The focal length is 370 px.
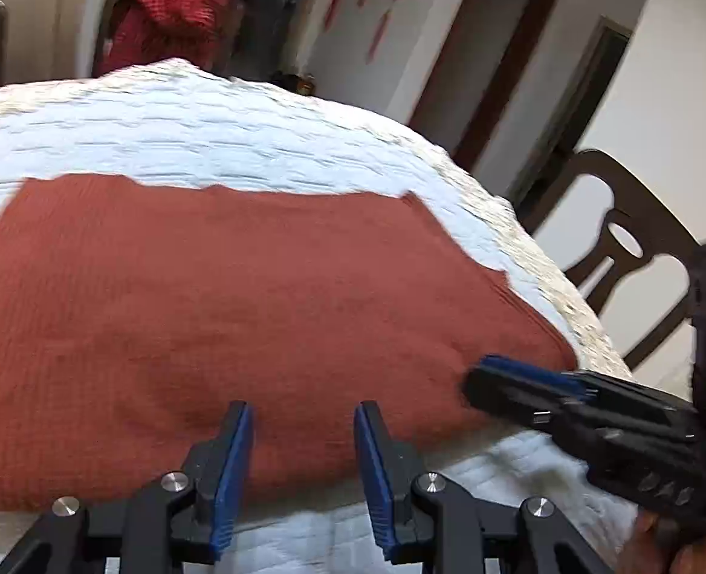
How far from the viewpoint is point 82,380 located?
0.349ft

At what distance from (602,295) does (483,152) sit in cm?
250.7

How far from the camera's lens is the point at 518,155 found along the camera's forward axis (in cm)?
259.9

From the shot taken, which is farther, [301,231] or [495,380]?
[301,231]

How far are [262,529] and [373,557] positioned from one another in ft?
0.149

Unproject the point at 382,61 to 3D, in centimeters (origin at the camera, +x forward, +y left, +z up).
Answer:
(217.1, -24.7, 150.5)

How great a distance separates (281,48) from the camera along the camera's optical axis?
2.967m

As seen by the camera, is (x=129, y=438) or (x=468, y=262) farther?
(x=468, y=262)

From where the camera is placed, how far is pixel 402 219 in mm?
298

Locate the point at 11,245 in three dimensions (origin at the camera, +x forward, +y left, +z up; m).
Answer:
(0.132, 0.173, 0.026)

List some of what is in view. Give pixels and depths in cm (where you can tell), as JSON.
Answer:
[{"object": "rust-red ribbed knit garment", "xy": [209, 321], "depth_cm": 15.6}, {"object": "dark wooden chair", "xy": [626, 248]}]

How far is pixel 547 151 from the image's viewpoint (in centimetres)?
243.9

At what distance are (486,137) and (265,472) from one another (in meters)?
3.099

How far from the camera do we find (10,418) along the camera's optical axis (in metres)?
0.082

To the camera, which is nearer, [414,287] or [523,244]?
[414,287]

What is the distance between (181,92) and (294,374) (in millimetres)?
397

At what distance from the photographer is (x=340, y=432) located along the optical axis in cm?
13.7

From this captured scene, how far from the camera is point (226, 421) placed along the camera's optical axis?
0.098 metres
